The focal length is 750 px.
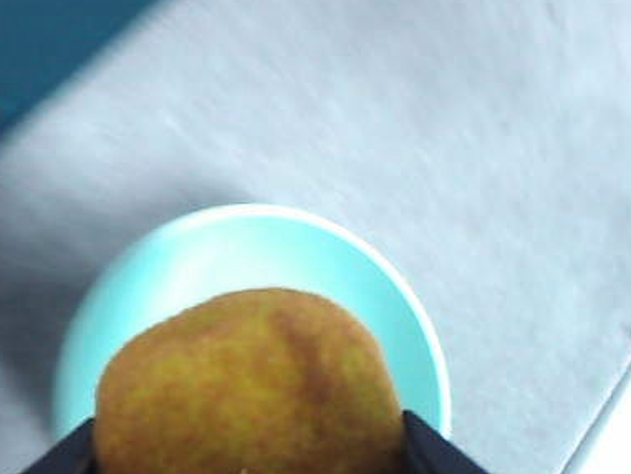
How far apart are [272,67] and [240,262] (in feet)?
0.317

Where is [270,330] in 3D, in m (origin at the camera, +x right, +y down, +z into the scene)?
(-0.007, 0.014, 0.115)

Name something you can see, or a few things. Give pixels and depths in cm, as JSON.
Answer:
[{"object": "desk", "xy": [509, 106], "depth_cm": 35.9}, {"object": "bowl", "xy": [209, 247], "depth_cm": 27.0}, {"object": "golden oval fruit", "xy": [250, 461], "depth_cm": 10.0}]

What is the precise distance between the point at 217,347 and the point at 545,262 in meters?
0.255

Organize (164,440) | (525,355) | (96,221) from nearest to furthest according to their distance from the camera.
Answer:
(164,440)
(96,221)
(525,355)

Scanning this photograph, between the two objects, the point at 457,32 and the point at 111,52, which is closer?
the point at 111,52

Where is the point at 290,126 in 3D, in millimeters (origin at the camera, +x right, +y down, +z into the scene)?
(-11, -46, 317)

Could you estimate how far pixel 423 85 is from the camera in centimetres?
34.6

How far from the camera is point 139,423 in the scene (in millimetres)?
105

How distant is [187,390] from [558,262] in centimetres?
26.7

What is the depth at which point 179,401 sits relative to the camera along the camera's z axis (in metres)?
0.105

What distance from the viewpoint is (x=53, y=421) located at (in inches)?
9.87

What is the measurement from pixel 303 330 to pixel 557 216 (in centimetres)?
25.8

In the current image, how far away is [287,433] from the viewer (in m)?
0.103

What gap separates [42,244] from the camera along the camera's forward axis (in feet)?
0.881

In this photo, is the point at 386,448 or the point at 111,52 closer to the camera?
the point at 386,448

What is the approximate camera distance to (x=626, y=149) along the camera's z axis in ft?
1.226

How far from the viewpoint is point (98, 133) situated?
28.8cm
